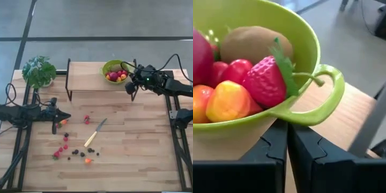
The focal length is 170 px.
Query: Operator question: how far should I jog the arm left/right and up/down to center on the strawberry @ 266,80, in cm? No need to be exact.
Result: 1 centimeter to the left and 2 centimeters up
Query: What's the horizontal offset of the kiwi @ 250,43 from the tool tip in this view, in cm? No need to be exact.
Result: 3 centimeters to the left
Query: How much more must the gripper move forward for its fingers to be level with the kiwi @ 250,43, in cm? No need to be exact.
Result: 7 centimeters
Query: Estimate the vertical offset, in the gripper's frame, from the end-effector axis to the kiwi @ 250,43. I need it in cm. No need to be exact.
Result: 4 centimeters up
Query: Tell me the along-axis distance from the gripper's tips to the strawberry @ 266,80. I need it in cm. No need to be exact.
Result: 2 centimeters
